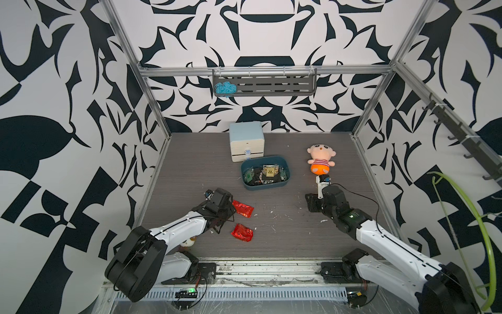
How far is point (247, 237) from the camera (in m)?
0.821
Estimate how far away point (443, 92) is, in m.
0.700
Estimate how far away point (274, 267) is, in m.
0.770
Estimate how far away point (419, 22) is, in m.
0.777
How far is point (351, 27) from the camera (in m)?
0.816
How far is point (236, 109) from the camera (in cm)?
113.1
